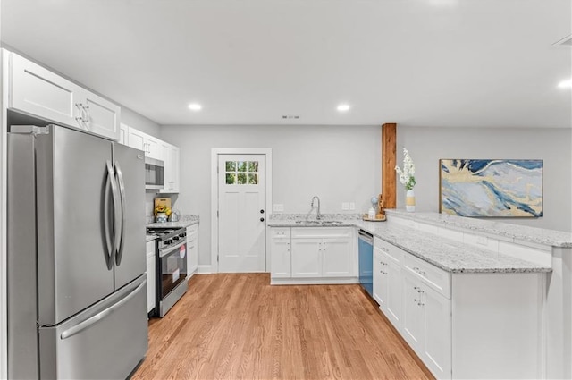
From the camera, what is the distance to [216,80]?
9.04 feet

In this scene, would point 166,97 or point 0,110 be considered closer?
point 0,110

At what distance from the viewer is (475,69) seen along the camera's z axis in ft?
8.24

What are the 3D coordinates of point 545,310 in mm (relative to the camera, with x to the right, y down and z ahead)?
(1667, 775, 1789)

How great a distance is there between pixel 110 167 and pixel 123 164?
0.16 metres

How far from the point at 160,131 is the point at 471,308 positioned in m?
4.67

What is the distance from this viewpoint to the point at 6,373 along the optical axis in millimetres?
1455

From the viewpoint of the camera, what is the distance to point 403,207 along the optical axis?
15.7ft

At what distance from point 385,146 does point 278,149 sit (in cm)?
178

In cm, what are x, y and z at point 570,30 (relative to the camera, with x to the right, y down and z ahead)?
(195, -109, 191)

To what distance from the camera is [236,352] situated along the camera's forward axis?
239 centimetres

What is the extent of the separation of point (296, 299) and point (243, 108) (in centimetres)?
257

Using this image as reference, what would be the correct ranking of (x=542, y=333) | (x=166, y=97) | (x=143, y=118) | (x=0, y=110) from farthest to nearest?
1. (x=143, y=118)
2. (x=166, y=97)
3. (x=542, y=333)
4. (x=0, y=110)

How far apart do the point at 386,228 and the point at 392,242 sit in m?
1.07

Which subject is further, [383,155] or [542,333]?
[383,155]

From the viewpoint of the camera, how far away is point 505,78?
2719mm

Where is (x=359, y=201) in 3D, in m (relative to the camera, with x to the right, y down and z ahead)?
(1.26, 0.20, 4.77)

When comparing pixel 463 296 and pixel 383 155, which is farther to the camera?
pixel 383 155

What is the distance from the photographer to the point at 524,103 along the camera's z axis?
3.52m

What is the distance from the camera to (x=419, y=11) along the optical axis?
168 centimetres

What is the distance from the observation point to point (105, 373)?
1.78 metres

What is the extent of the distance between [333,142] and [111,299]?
12.6ft

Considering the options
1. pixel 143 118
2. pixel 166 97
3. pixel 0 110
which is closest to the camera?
pixel 0 110
